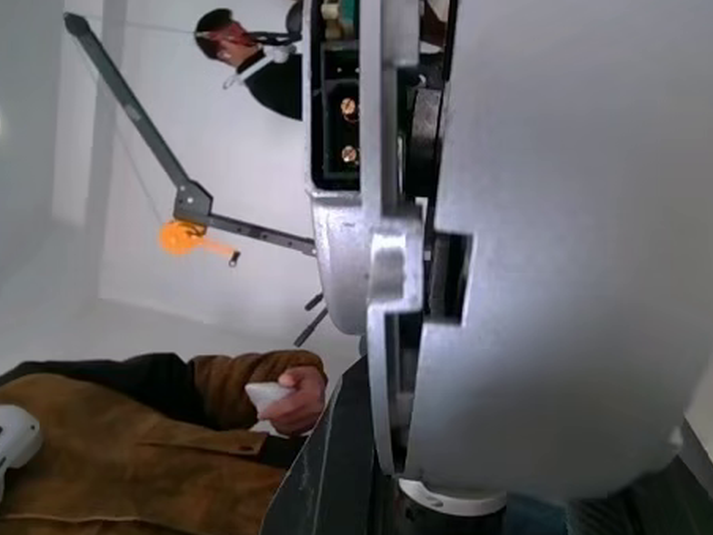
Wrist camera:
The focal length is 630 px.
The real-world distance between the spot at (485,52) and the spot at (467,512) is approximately 22.2cm.
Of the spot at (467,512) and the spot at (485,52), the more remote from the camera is the spot at (467,512).
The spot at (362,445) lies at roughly 7.0cm from the camera.
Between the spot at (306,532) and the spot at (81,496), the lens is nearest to the spot at (306,532).
